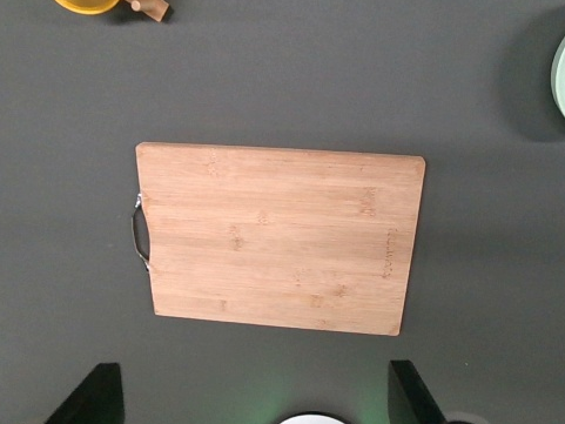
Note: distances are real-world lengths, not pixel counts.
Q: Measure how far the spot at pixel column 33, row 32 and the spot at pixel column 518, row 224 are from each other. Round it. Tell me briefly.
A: Around 59 cm.
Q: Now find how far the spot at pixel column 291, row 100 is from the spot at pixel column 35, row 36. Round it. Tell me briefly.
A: Close to 29 cm.
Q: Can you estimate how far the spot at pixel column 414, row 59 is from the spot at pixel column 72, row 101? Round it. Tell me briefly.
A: 39 cm or so.
